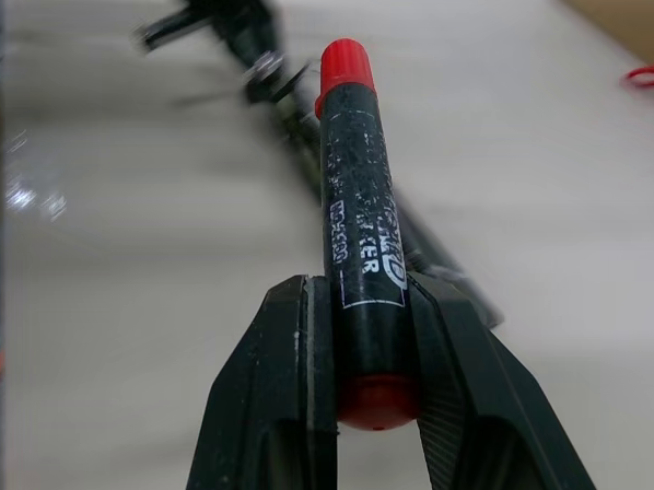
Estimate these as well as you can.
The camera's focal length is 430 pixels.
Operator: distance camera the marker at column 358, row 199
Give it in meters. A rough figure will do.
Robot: 0.10
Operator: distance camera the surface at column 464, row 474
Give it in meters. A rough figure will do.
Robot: 0.06
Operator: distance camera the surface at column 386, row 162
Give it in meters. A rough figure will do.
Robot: 0.11
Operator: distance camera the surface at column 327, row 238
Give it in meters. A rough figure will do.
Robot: 0.10
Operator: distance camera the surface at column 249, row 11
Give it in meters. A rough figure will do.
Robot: 0.27
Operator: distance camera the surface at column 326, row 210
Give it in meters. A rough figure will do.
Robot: 0.10
